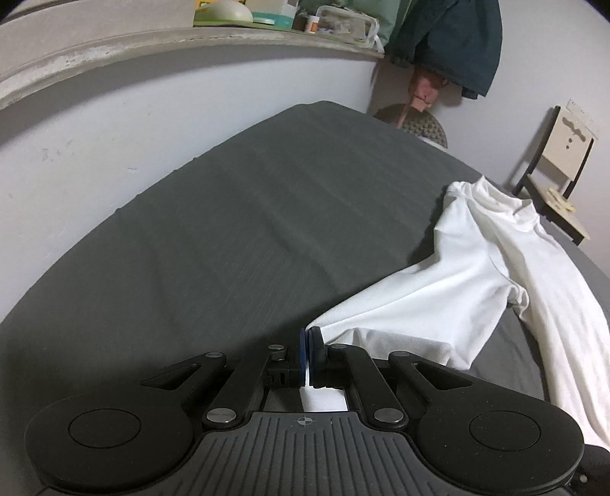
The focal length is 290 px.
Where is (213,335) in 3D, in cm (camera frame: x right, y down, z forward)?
(-5.8, 4.5, 17.7)

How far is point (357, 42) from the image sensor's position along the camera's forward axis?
3.180 feet

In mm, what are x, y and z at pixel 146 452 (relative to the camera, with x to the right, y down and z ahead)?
(-34, 41, 46)

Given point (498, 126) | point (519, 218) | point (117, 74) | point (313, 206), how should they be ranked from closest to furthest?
point (117, 74)
point (313, 206)
point (519, 218)
point (498, 126)

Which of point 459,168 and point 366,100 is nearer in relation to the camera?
point 459,168

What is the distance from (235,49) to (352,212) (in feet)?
0.865

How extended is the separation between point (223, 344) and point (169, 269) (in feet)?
0.238

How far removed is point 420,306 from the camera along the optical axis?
205 millimetres

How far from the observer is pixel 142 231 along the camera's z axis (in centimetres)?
21.6

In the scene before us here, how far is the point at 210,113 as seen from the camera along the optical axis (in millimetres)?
327

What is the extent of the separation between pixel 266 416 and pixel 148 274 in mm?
170

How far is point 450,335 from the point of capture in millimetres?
195

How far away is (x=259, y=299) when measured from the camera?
20.5 cm

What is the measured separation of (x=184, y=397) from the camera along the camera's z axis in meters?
0.066

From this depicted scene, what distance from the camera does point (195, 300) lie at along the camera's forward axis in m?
0.190

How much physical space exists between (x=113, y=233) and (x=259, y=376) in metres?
0.203

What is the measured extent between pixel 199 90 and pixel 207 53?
0.048 meters

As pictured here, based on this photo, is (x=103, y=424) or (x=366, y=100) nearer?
(x=103, y=424)

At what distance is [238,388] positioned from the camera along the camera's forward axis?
0.074 m

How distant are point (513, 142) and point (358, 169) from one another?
1.784m

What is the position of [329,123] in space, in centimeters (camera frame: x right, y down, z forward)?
(4.8, -26.5, 49.2)

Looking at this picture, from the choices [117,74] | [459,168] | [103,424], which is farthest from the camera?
[459,168]

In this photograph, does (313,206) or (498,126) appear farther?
(498,126)
